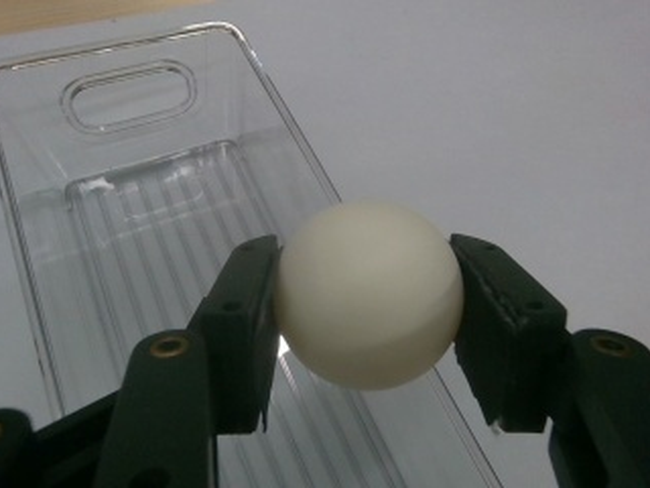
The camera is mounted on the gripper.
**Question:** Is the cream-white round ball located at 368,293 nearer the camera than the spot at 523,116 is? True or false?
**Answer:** True

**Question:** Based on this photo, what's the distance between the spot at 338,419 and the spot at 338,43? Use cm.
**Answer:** Around 23.8 centimetres.

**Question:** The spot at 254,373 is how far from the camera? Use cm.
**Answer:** About 7.6 centimetres from the camera.

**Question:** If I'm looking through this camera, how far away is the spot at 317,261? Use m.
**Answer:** Its depth is about 0.075 metres.

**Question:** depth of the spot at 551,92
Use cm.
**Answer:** Maybe 30.9 centimetres.

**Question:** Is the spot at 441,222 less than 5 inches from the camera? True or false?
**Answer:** False

